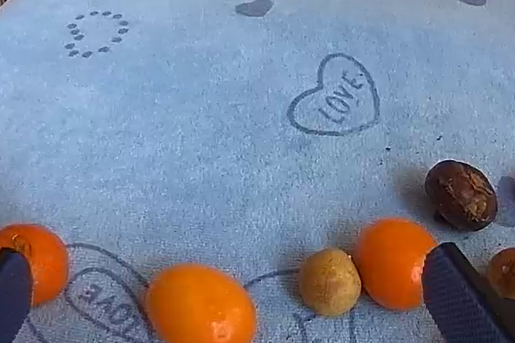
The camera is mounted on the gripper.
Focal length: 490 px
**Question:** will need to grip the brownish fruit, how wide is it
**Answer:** Looks like 1.0 inches.

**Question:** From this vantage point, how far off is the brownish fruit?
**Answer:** I'd estimate 7.2 inches.

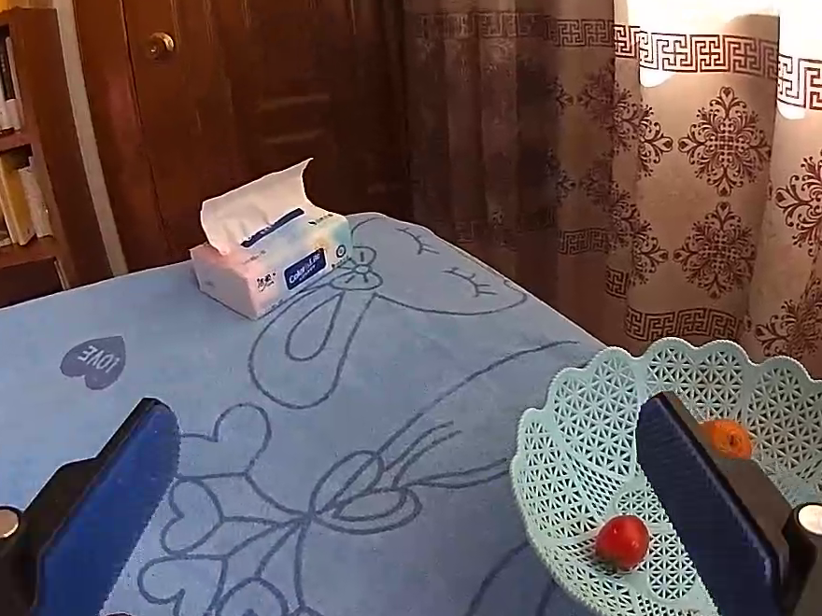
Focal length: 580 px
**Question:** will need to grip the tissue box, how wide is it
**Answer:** Looks like 5.3 inches.

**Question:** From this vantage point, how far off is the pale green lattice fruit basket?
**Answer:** I'd estimate 11.4 inches.

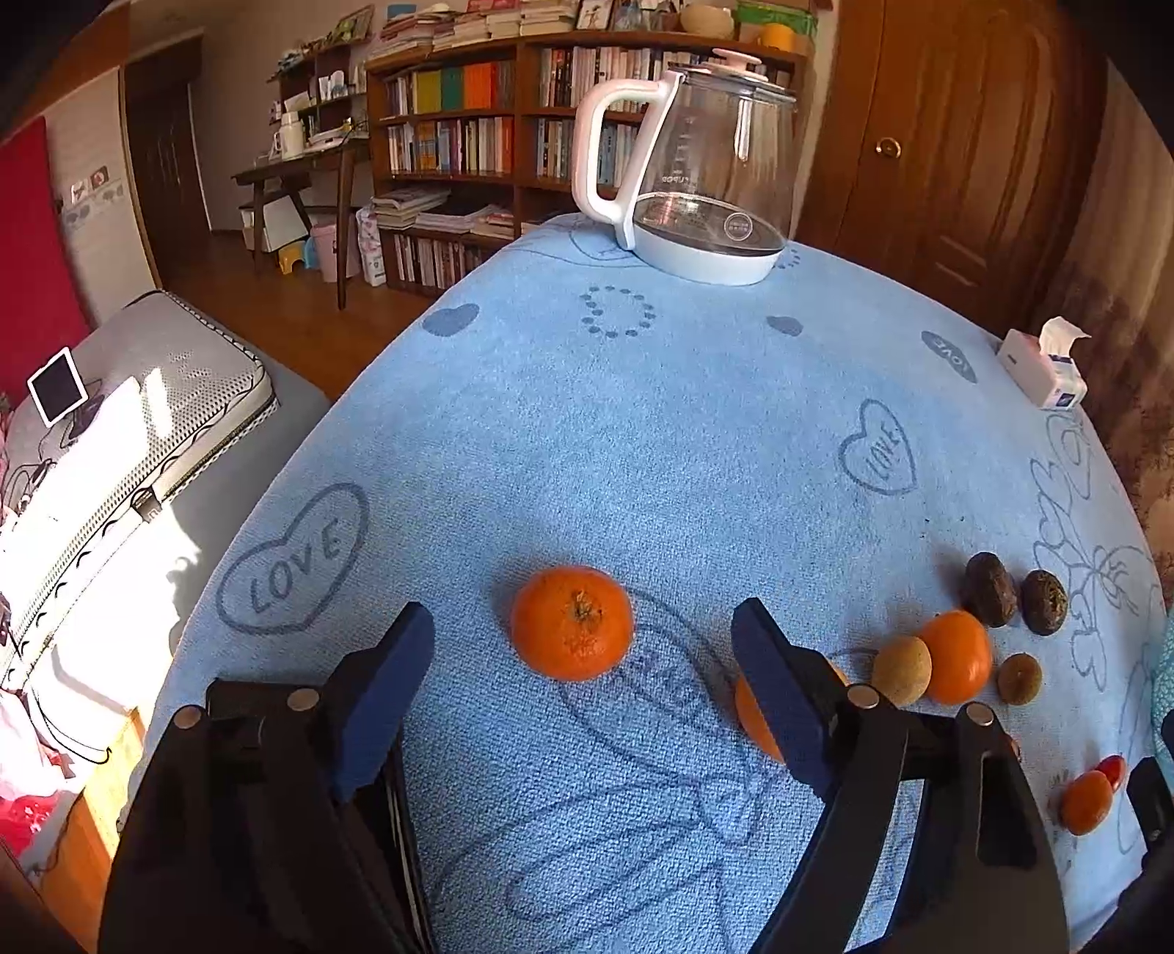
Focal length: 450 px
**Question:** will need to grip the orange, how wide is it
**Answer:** Looks like 1.5 inches.

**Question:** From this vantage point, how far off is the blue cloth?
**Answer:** I'd estimate 8.4 inches.

